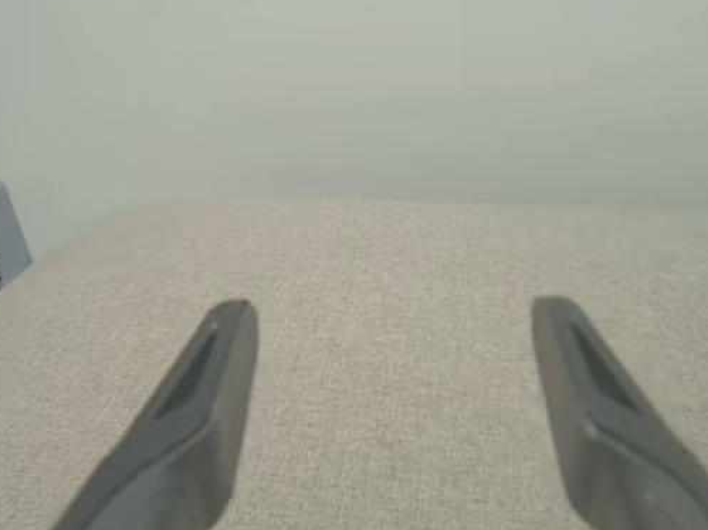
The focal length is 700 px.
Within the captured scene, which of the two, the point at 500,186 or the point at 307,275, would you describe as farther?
the point at 500,186

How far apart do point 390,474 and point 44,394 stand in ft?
0.565

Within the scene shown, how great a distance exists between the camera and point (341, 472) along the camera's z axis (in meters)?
0.268

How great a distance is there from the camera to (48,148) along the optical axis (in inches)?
33.33

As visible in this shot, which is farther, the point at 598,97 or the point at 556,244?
the point at 598,97

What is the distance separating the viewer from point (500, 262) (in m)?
0.394

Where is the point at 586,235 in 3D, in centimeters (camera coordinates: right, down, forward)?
(14.4, -1.8, 41.7)

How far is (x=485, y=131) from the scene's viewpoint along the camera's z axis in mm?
729

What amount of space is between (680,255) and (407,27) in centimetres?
40.7

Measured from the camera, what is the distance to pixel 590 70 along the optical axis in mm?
677

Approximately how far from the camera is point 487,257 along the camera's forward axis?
0.401 m

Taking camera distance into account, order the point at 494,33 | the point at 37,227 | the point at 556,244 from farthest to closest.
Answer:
the point at 37,227
the point at 494,33
the point at 556,244

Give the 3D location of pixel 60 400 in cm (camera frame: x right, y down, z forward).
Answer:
(-13.3, 6.2, 32.5)

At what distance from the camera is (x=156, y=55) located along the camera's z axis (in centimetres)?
75.8

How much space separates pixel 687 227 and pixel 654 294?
0.097m

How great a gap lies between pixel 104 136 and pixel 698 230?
2.160ft

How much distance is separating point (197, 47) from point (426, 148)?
0.264 meters

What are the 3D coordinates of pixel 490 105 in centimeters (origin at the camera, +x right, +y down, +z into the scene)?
(14.3, -16.7, 71.4)

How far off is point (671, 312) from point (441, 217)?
16.8 cm

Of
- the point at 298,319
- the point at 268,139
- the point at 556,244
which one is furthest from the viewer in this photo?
the point at 268,139

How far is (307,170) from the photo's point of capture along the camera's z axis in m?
0.793

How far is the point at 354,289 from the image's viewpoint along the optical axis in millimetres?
380

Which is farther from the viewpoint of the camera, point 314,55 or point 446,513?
point 314,55
